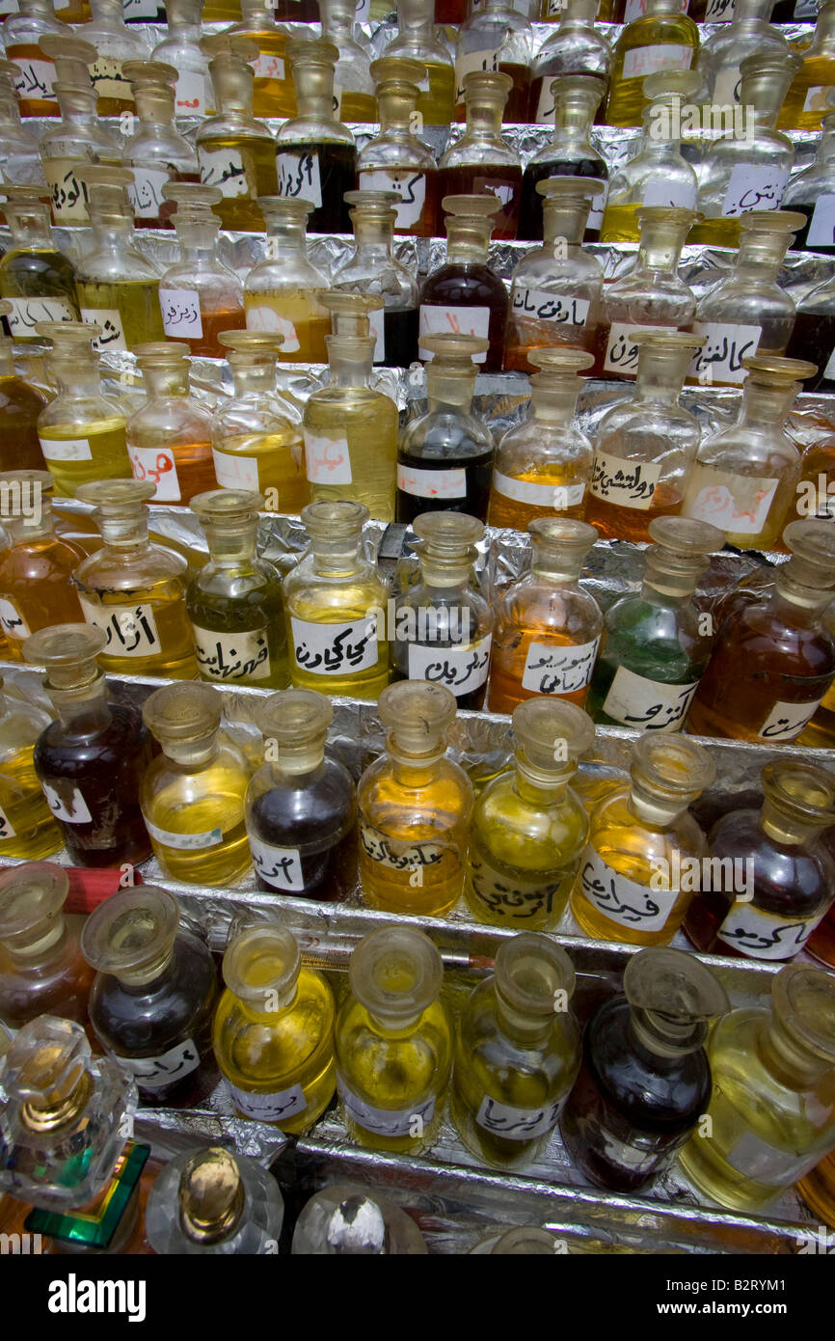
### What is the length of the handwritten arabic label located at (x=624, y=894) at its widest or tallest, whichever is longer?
roughly 2.1 inches

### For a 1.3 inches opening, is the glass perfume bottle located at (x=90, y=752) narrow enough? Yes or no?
no

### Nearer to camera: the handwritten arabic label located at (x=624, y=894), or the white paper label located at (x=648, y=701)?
the handwritten arabic label

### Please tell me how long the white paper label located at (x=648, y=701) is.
roughly 2.1 inches

